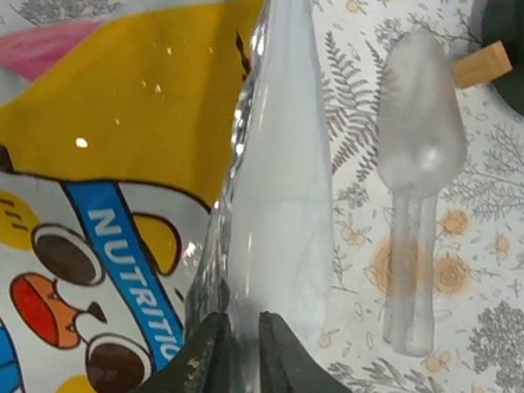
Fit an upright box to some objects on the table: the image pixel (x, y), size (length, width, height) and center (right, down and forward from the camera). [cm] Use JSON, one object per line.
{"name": "clear plastic spoon", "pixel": [421, 135], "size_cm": [23.0, 5.0, 3.4], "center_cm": [11.0, -0.2, 42.5]}

